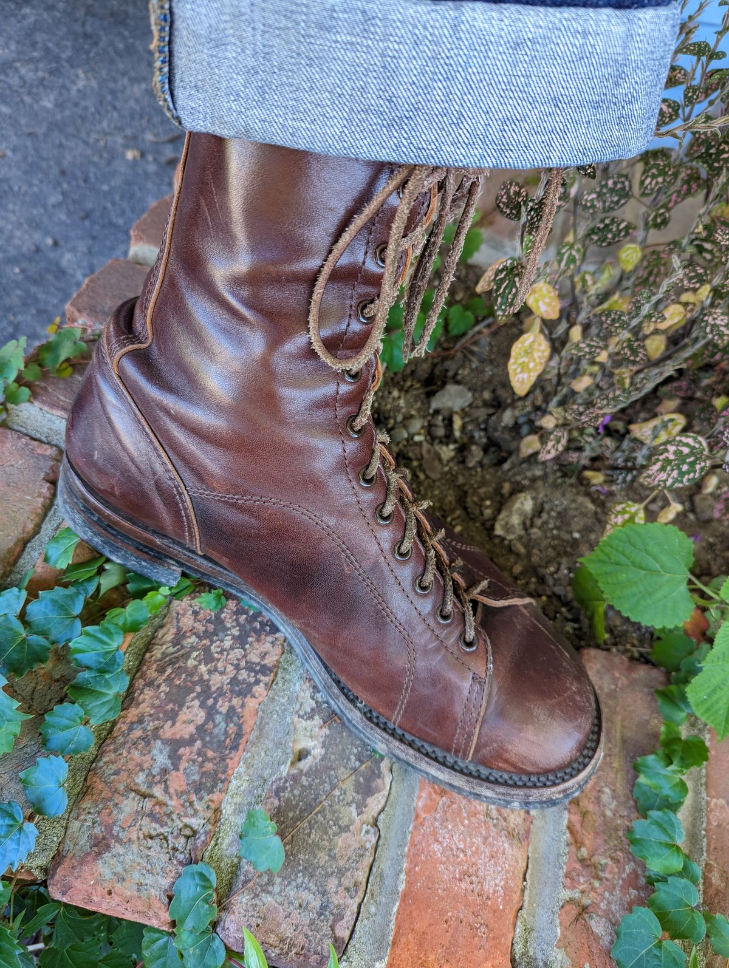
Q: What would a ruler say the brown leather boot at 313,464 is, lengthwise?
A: 0.328 metres
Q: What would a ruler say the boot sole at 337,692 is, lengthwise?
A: 0.286 metres
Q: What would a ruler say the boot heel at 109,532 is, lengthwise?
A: 0.075 metres
